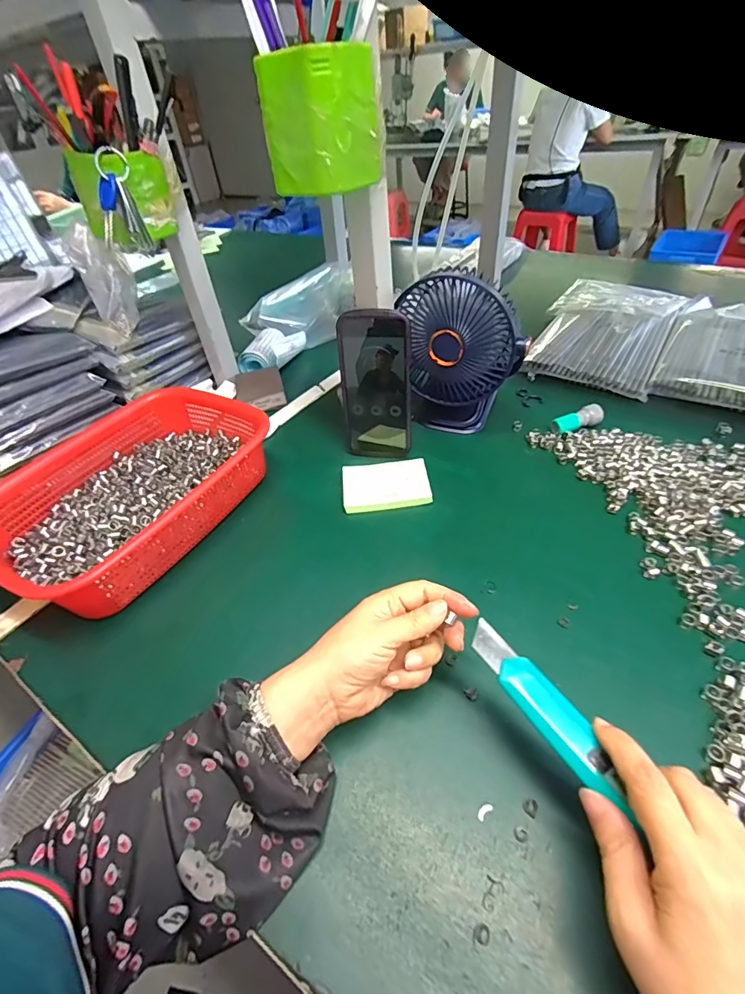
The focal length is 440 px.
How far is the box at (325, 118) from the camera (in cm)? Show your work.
Edge pixels: (318, 42), (318, 197)
True span ≈ 11.8 cm
Apparent span = 197 - 42 = 155 px
Distance = focal length * true span / apparent span = 440 * 11.8 / 155 = 33.5 cm
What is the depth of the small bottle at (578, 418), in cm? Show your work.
Edge pixels: (557, 430), (603, 410)
True span ≈ 6.2 cm
Apparent span = sqrt((603 - 557)^2 + (430 - 410)^2) = 50 px
Distance = focal length * true span / apparent span = 440 * 6.2 / 50 = 54.6 cm
